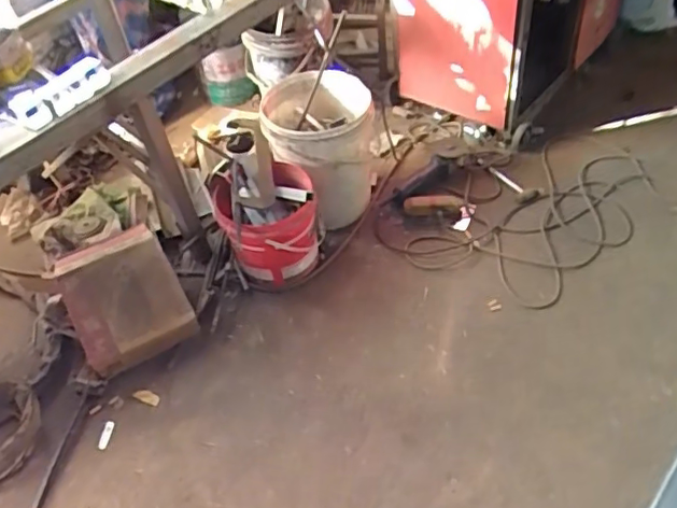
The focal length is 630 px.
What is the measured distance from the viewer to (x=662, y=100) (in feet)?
6.988

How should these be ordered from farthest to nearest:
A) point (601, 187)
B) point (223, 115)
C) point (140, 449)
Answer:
point (223, 115) > point (601, 187) > point (140, 449)

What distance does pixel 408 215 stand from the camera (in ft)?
6.334

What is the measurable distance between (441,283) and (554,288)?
29.9 cm

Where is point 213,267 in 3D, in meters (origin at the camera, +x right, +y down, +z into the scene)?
(-0.364, 0.039, 1.827)

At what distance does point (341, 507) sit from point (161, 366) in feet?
1.933

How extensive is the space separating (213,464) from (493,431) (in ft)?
2.097

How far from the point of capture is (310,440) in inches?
57.03

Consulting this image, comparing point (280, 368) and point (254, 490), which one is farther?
point (280, 368)

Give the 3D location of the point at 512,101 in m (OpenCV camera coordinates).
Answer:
(0.585, -0.511, 2.104)

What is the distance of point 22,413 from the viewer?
4.884 feet

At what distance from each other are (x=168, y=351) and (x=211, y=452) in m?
0.310

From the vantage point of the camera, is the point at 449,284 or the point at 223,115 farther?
the point at 223,115

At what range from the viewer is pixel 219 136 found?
210.5 centimetres

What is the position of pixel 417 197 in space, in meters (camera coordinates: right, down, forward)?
(0.243, -0.175, 1.942)

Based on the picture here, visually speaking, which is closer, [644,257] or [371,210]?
[644,257]

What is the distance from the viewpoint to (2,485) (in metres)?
1.419

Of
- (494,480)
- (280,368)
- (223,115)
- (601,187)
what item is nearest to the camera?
(494,480)

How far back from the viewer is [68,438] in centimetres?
149.0

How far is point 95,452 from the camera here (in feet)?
4.789

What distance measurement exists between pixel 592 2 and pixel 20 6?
200.7 cm

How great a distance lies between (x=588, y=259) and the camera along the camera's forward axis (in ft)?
5.730

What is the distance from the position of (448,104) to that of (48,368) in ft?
5.183
